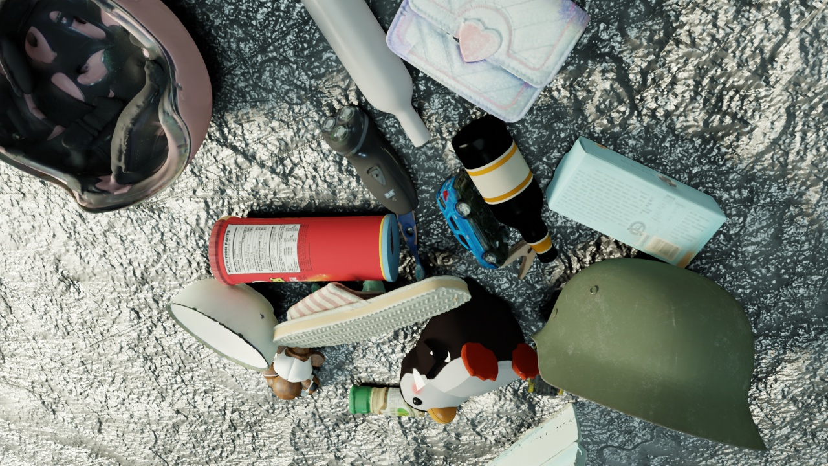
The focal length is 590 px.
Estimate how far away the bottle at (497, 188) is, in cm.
65.5
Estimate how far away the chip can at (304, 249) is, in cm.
71.7
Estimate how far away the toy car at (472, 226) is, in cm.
68.5
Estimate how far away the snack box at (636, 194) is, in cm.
64.3
